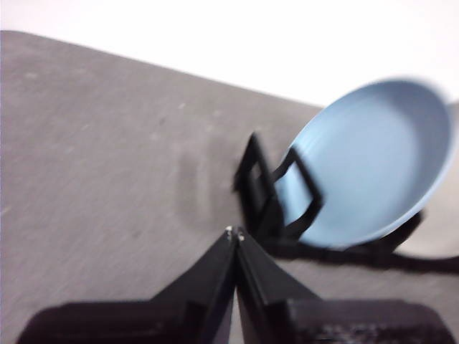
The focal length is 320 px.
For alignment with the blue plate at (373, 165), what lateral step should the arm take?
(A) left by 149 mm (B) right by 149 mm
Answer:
(B) right by 149 mm
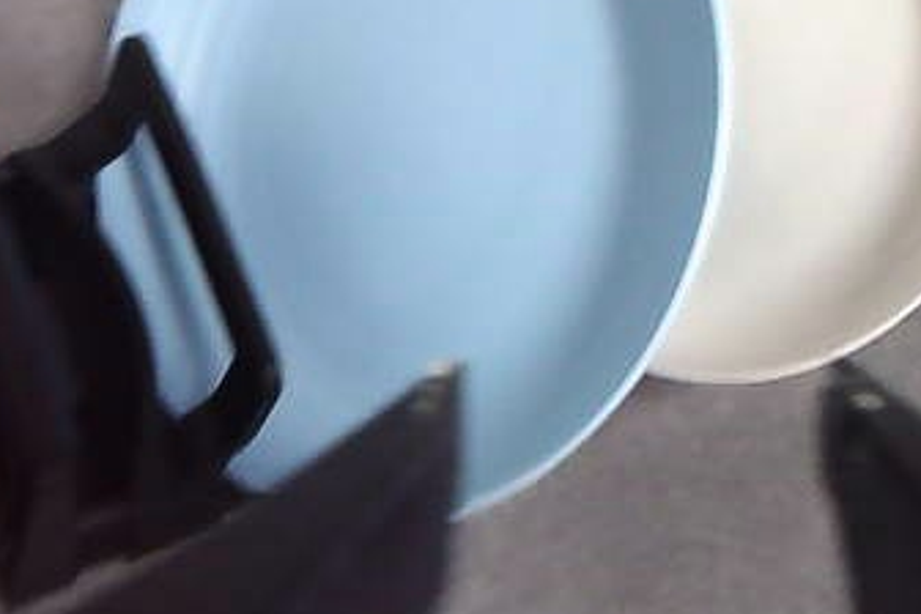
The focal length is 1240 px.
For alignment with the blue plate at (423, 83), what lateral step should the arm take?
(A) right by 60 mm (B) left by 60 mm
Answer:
(B) left by 60 mm
